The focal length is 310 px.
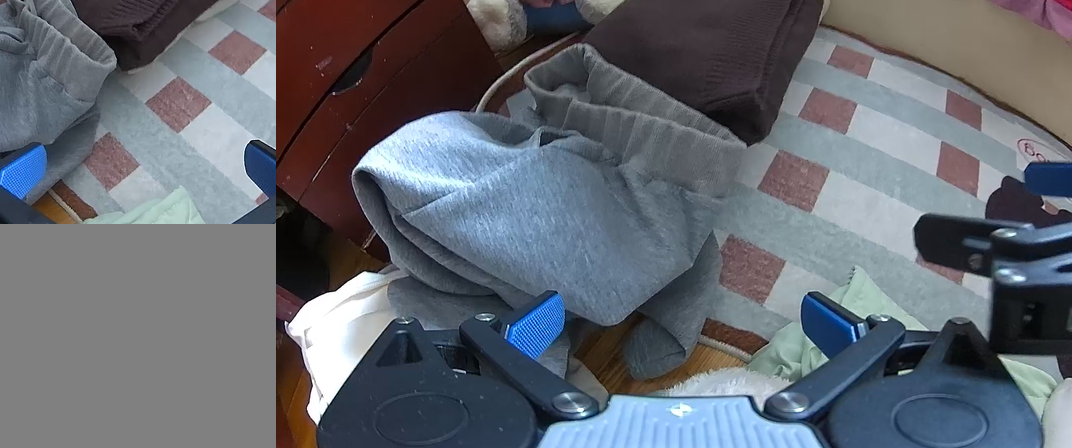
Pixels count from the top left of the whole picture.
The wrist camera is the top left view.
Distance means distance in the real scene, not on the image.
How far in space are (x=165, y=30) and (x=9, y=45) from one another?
208 mm

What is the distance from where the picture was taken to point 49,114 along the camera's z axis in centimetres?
37.0

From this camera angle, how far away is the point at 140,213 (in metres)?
0.346

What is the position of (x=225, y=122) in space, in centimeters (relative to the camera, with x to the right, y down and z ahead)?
(11.9, 1.6, 41.8)

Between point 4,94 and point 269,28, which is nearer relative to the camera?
point 4,94

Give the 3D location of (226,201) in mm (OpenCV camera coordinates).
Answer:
(106, 111, 362)

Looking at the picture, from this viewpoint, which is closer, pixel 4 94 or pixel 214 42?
pixel 4 94

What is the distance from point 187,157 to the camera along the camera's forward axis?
0.401 meters

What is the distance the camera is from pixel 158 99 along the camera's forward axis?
1.487 feet

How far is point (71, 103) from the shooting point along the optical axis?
1.228 feet

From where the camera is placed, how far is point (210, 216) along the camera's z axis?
35.6cm

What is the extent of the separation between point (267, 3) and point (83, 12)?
1.102 ft

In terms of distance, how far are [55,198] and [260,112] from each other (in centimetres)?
30.3

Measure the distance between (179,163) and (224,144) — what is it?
2.54 inches

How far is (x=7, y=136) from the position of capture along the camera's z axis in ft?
1.139

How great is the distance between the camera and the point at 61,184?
1.346 ft

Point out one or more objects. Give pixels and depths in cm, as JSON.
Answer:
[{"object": "checked rug", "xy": [255, 76], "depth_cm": 44.5}]
